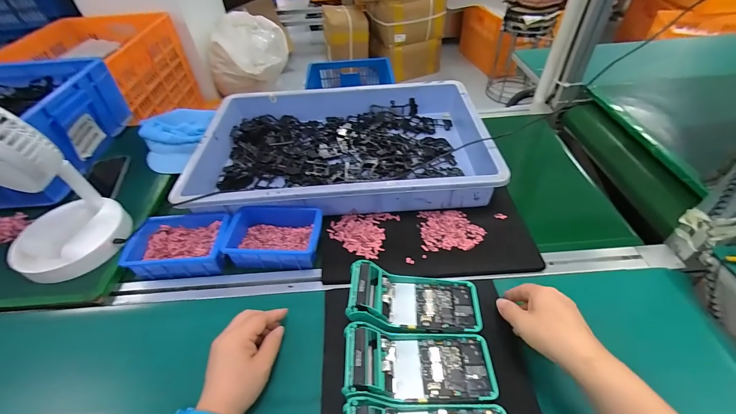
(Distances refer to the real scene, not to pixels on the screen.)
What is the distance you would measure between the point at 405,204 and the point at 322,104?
366mm

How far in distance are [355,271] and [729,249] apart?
0.554 metres

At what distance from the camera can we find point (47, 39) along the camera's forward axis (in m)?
1.076

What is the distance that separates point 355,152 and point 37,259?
56.3 centimetres

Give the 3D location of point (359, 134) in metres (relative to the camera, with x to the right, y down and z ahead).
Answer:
(-0.019, -0.159, 0.717)

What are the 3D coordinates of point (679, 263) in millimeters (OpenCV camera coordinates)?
(465, 84, 488)

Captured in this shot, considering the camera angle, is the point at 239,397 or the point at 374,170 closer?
the point at 239,397

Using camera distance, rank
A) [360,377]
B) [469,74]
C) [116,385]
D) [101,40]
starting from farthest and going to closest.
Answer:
[469,74] > [101,40] > [116,385] > [360,377]

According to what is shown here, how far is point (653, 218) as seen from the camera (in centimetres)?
60.1

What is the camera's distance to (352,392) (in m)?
0.335

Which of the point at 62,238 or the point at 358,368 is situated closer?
the point at 358,368

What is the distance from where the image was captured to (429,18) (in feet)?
6.623

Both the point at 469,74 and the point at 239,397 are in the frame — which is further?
the point at 469,74

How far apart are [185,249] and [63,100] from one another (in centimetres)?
38.3

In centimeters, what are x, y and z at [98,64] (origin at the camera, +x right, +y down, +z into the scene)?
(-55.7, -29.4, 67.6)

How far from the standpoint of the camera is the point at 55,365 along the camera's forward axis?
0.573 metres

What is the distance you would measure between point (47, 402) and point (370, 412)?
0.616 m

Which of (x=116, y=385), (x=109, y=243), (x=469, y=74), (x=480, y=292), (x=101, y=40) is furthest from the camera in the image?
(x=469, y=74)

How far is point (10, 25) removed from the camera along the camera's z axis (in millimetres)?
1092

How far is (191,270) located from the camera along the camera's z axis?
0.511 m

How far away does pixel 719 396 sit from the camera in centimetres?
41.0

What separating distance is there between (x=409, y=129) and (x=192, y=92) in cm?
108.1

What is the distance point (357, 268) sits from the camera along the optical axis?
0.429m
